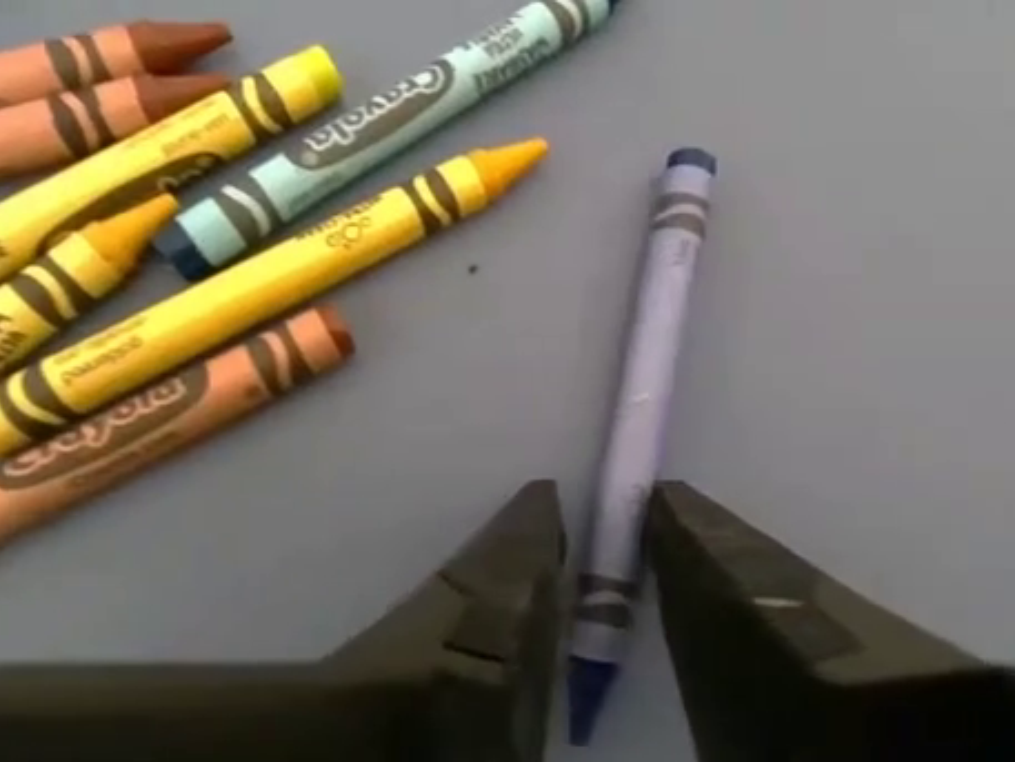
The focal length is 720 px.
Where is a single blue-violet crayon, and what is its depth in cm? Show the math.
Location: (645, 356)
Endpoints: (576, 745), (691, 147)
Size in the image = sqrt((691 - 576)^2 + (745 - 147)^2) = 609 px
Actual size: about 9.2 cm
Depth = focal length * actual size / size in the image = 720 * 9.2 / 609 = 10.9 cm
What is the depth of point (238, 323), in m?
0.102
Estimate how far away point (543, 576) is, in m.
0.076
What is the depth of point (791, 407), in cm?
11.7
